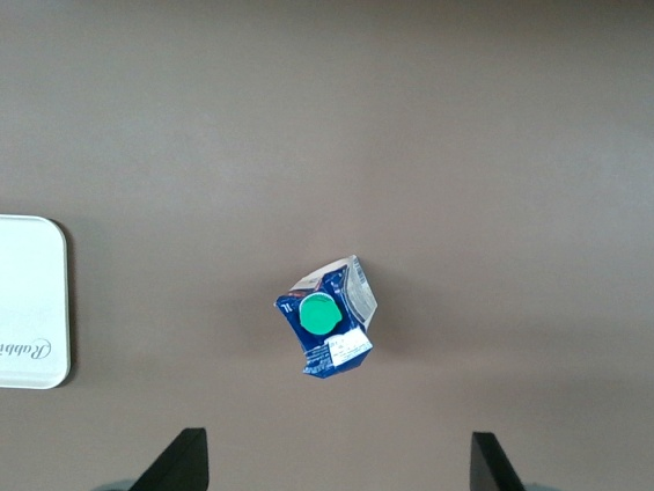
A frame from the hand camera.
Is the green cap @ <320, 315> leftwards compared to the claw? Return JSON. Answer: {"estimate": true}
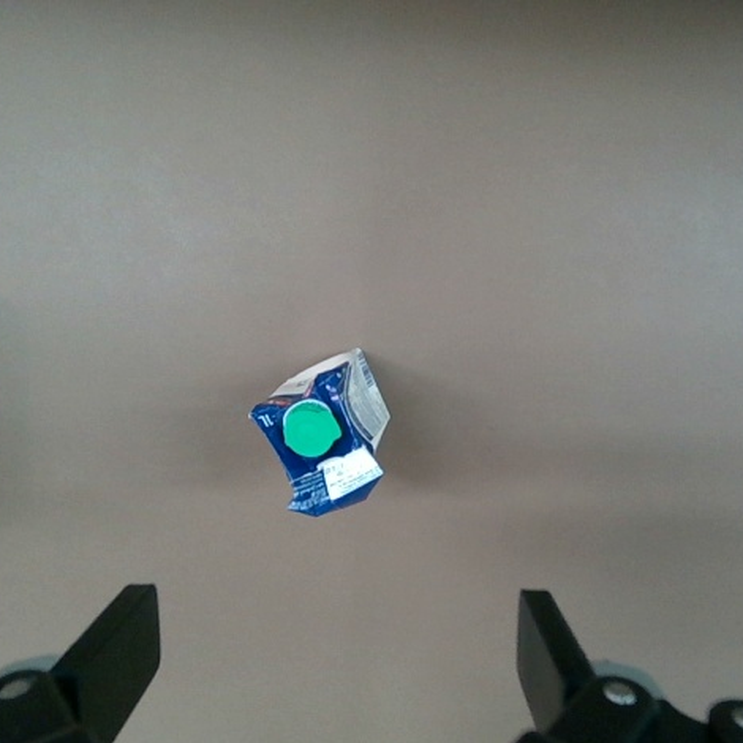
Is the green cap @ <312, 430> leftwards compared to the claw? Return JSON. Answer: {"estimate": true}
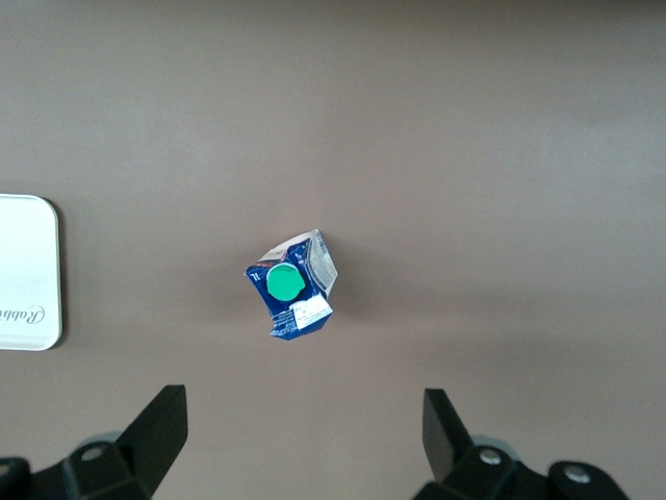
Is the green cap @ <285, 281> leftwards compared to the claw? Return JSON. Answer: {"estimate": true}
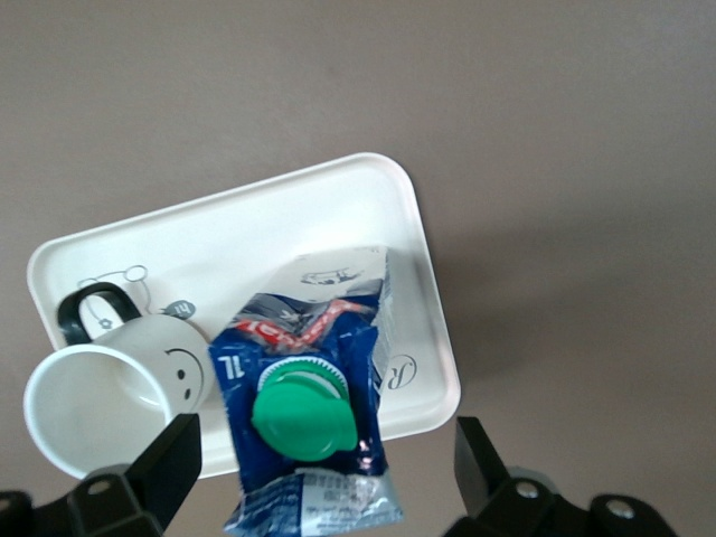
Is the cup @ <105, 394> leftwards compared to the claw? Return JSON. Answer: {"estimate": true}
